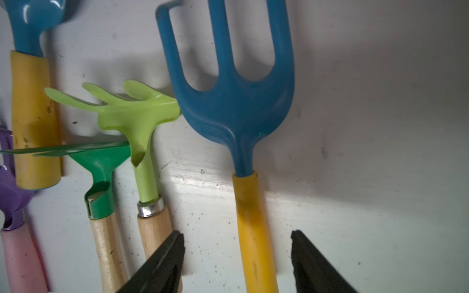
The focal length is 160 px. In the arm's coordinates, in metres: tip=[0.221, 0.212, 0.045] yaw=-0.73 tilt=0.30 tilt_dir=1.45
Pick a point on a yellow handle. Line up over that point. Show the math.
Yellow handle: pixel (253, 228)
Where the gripper would land: (239, 218)
Error right in the image: about 0.010 m
Error up in the image: about -0.006 m
Image right, in the arm's axes = (cos(yaw), sin(yaw)) = (cos(-0.73), sin(-0.73)) = (0.745, -0.667)
Image up, in the arm's axes = (-sin(yaw), cos(yaw)) = (0.667, 0.745)
Move = error right * image right + error up * image up = 0.010 * (0.745, -0.667) + (-0.006) * (0.667, 0.745) = (0.003, -0.011) m
Goal = tip + move = (0.221, 0.212) + (0.003, -0.011) = (0.224, 0.201) m
Length of the move = sqrt(0.003^2 + (-0.011)^2) = 0.011 m
Lined up to begin with (within 0.02 m)? 0.011 < 0.02, so yes
